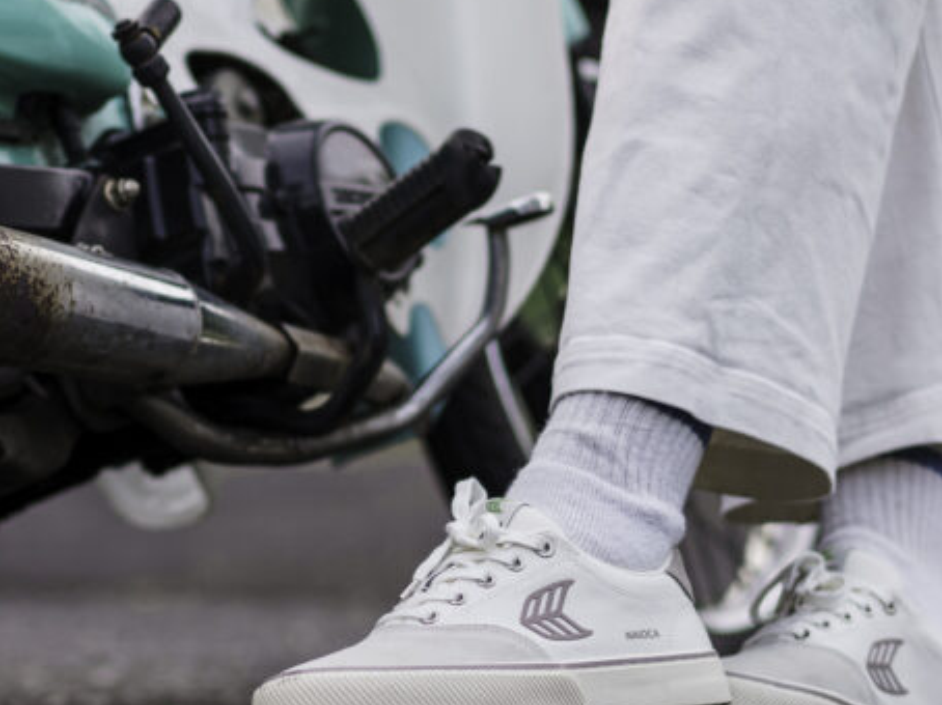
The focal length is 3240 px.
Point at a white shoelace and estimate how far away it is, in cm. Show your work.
Pixel: (465, 556)
Endpoints: (382, 621), (505, 519)
Span in the image = √((505 - 382)² + (621 - 519)²) = 160 px
Real span ≈ 9.4 cm
Distance from the camera = focal length · real span / span in the image = 3240 · 9.4 / 160 = 190.3 cm
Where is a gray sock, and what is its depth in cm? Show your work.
Pixel: (615, 475)
Endpoints: (546, 419), (685, 531)
Span in the image = √((685 - 546)² + (531 - 419)²) = 179 px
Real span ≈ 10.8 cm
Distance from the camera = focal length · real span / span in the image = 3240 · 10.8 / 179 = 195.5 cm
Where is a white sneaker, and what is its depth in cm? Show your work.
Pixel: (503, 652)
Endpoints: (252, 701), (694, 612)
Span in the image = √((694 - 252)² + (701 - 612)²) = 451 px
Real span ≈ 26.1 cm
Distance from the camera = focal length · real span / span in the image = 3240 · 26.1 / 451 = 187.5 cm
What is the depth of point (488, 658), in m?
1.863
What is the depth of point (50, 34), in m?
2.110
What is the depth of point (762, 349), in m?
1.976
